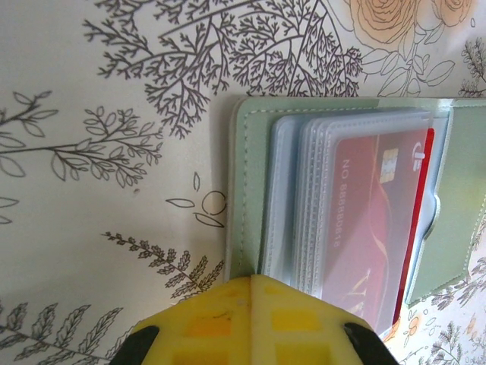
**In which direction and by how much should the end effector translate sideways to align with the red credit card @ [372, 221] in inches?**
Right by 1.6 inches

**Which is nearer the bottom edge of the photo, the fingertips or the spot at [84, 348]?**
The spot at [84, 348]

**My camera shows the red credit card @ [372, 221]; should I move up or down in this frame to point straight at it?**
Up

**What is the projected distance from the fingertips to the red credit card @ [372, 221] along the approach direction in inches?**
0.6 inches

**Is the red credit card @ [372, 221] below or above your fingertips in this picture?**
Above

